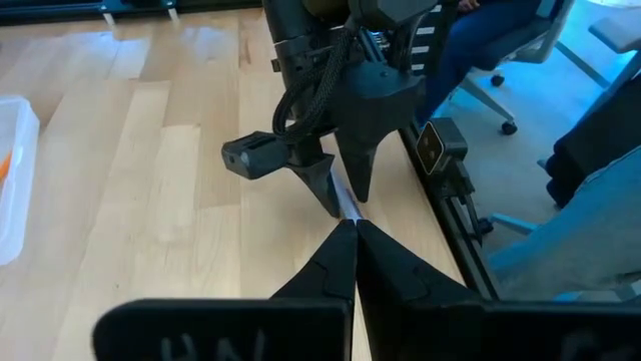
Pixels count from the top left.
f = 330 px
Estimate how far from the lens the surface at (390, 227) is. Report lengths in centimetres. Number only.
31.6

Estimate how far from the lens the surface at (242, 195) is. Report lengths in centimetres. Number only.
33.7

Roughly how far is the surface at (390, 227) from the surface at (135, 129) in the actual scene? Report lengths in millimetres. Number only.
326

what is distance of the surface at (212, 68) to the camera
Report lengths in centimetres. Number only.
48.0

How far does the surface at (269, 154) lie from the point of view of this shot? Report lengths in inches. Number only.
9.2

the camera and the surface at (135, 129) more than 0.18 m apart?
yes

